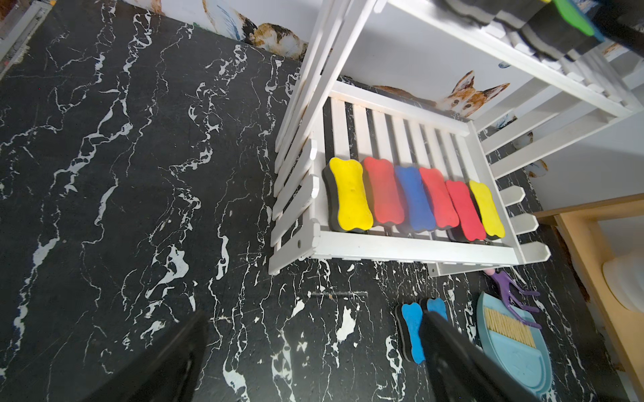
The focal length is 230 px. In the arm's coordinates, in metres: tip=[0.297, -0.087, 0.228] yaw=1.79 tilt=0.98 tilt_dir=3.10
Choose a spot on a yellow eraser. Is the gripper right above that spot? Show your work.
Yellow eraser: at (488, 212)
Spot straight below the gripper: (249, 318)
Gap right in the image ≈ 0.258 m
Gap up in the image ≈ 0.110 m
Image right, in the arm's axes = (cos(yaw), sin(yaw)) = (cos(1.79), sin(1.79)) = (-0.217, 0.976)
Image up, in the arm's axes = (-sin(yaw), cos(yaw)) = (-0.976, -0.217)
Move = gap right × image right + gap up × image up = 0.258 × (-0.217, 0.976) + 0.110 × (-0.976, -0.217) = (-0.163, 0.228) m
New position = tip + move = (0.297, -0.087) + (-0.163, 0.228) = (0.134, 0.141) m
Length of the move = √((-0.163)² + 0.228²) = 0.280 m
Lined up (within 0.02 m)? 0.280 ≥ 0.02, so no
